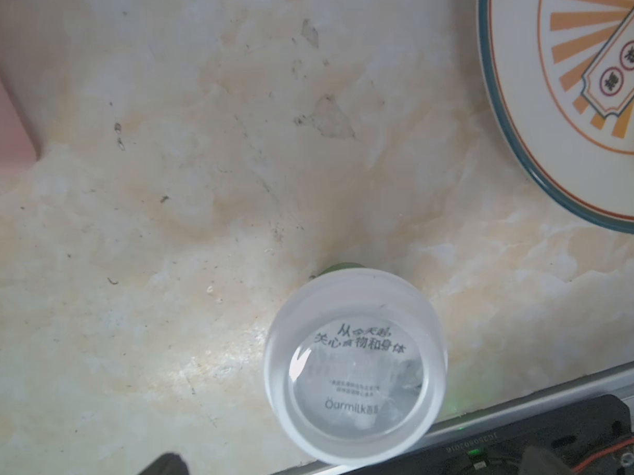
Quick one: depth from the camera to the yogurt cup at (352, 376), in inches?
4.8 inches
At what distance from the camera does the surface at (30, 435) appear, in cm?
22.0 centimetres
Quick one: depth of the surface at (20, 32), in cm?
17.7 centimetres
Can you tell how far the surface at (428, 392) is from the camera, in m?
0.121 metres
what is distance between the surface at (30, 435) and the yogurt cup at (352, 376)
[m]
0.214 metres
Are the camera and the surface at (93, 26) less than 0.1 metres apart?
No
